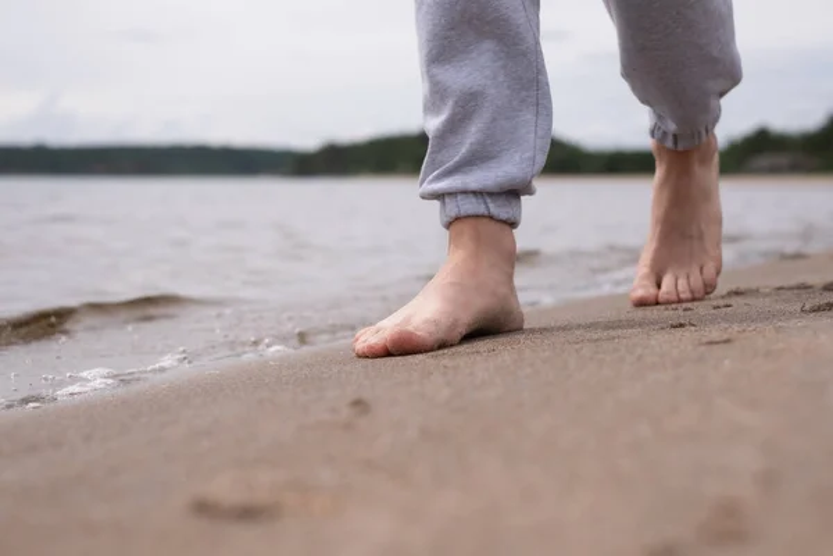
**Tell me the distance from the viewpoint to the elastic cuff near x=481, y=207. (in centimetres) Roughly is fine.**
about 177 cm

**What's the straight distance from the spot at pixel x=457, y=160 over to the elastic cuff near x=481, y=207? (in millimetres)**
about 62 mm

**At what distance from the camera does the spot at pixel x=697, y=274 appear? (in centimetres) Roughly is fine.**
about 220 cm

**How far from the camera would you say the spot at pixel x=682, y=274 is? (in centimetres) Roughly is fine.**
about 221 cm

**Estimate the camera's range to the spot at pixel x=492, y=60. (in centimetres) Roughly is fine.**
about 176 cm

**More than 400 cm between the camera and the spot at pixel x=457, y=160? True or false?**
false

